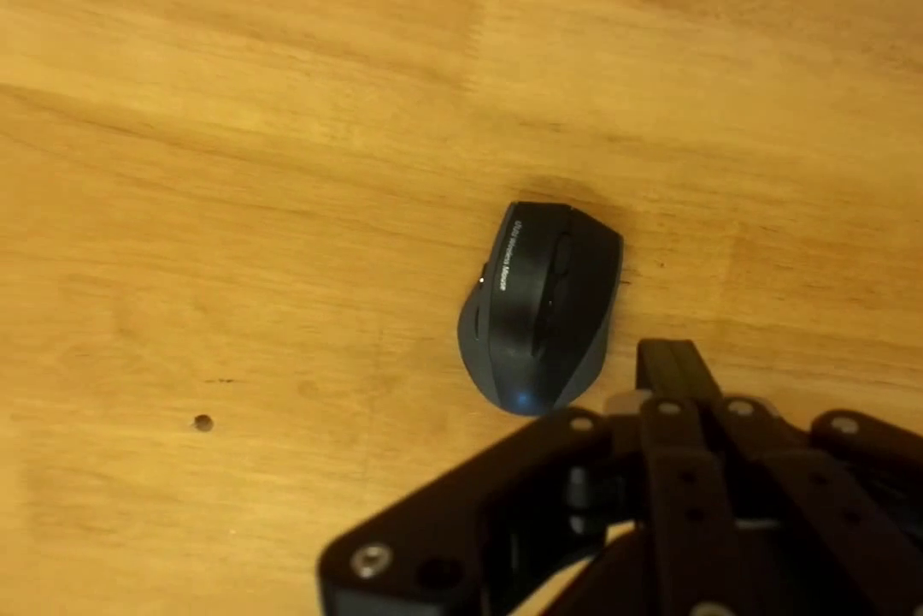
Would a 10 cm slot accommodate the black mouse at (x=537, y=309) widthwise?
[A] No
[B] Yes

[B]

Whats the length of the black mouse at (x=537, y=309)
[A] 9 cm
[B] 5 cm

[A]

